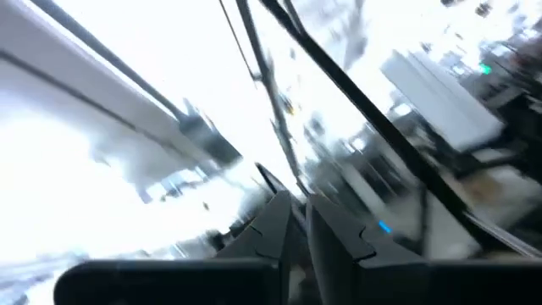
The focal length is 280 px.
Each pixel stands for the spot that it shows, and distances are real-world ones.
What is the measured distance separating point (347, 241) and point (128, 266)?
0.159 feet

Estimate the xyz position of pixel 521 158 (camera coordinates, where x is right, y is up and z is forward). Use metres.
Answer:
(0.671, -0.010, 0.734)

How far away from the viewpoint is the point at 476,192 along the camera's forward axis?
3.165 m

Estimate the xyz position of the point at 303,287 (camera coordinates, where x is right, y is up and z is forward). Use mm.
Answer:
(64, -282, 581)

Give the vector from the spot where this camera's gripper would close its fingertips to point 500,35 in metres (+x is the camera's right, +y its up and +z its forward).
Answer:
(3.034, 1.623, 3.520)

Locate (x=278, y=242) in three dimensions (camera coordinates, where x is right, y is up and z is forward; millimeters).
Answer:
(1, -21, 65)

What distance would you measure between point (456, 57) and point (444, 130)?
1.123 metres

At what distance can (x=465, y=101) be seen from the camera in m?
3.422

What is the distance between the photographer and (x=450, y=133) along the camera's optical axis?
11.649 feet

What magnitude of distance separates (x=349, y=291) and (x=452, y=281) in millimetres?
29

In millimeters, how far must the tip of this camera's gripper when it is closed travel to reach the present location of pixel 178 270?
78

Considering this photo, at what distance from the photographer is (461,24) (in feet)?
12.305

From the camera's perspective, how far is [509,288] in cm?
3.5

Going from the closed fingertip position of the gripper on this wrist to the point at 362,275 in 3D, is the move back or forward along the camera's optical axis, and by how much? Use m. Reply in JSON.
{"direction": "back", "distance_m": 0.056}

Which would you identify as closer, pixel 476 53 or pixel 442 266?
pixel 442 266

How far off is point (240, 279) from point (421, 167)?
2.610 ft

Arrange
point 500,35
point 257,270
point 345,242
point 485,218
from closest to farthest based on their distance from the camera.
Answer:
point 257,270
point 345,242
point 485,218
point 500,35

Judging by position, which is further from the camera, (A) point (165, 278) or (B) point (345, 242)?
(B) point (345, 242)

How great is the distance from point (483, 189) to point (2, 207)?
16.019ft

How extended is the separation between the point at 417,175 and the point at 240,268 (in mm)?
797

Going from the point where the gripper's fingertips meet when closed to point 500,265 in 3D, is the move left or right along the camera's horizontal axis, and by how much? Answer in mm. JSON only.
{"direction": "right", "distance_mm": 19}

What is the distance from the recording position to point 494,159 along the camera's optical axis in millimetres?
823

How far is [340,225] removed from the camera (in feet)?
0.247

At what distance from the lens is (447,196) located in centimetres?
70.5

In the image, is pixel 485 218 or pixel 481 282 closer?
pixel 481 282

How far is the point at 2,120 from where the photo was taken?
2.021 m

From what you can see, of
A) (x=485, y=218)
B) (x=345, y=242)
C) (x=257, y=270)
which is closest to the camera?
(x=257, y=270)
